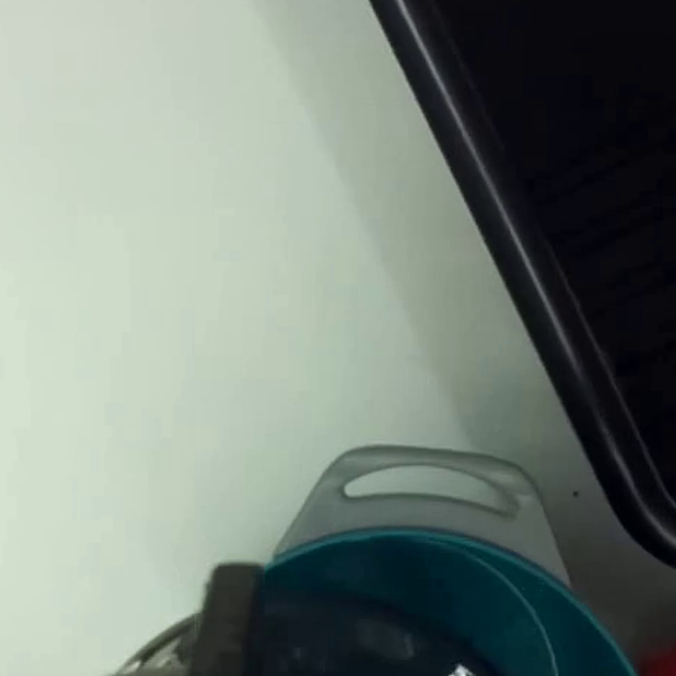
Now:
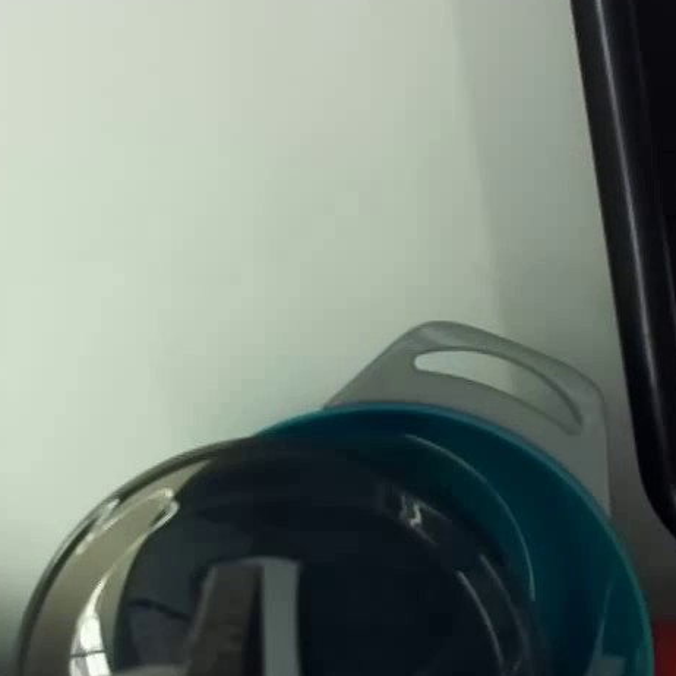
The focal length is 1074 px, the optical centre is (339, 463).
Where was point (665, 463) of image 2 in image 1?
[634, 494]
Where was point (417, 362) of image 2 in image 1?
[348, 490]
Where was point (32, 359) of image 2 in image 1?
[27, 557]
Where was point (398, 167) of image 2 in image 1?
[308, 284]
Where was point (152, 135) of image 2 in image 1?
[76, 322]
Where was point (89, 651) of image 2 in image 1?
out of view
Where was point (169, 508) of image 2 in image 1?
out of view
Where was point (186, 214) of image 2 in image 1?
[127, 385]
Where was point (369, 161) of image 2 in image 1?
[279, 287]
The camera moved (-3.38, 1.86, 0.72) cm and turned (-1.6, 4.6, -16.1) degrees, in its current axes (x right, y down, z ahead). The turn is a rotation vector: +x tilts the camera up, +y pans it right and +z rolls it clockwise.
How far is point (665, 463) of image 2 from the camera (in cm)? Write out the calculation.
Match in image 1: (634, 494)
Lens distortion: small
Without the rotation = (634, 494) rotated by (1.6, -4.6, 16.1) degrees = (528, 531)
Shift in x = 528 - 665 = -137 px
Pixels from centre = 528 - 339 = 189 px
Depth = (focal length * move right - pixels from centre * move ahead) / shift = (1074 * (-3.38) - 189 * 0.72) / (-137) = (-3630.12 - 136.08) / (-137) = -3766.2 / (-137) = 27.5 cm
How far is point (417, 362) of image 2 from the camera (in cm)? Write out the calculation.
Match in image 1: (348, 490)
Lens distortion: small
Without the rotation = (348, 490) rotated by (1.6, -4.6, 16.1) degrees = (259, 450)
Shift in x = 259 - 417 = -158 px
Pixels from centre = 259 - 339 = -80 px
Depth = (focal length * move right - pixels from centre * move ahead) / shift = (1074 * (-3.38) - (-80) * 0.72) / (-158) = (-3630.12 - (-57.6)) / (-158) = -3572.52 / (-158) = 22.6 cm
